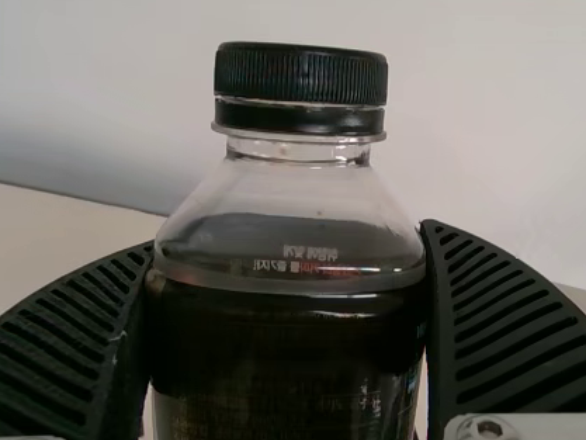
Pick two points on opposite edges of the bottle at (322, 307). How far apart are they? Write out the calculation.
Real span ≈ 5.3 cm
Opposite edges: (145, 307), (425, 307)
Span in pixels = 425 - 145 = 280 px
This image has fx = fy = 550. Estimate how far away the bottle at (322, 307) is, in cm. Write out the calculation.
Distance from the camera = focal length × real span / span in pixels = 550 × 5.3 / 280 = 10.4 cm
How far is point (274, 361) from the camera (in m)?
0.096
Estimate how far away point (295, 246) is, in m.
0.099
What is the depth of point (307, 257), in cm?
9.7
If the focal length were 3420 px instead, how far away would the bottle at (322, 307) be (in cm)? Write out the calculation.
Distance from the camera = focal length × real span / span in pixels = 3420 × 5.3 / 280 = 64.7 cm
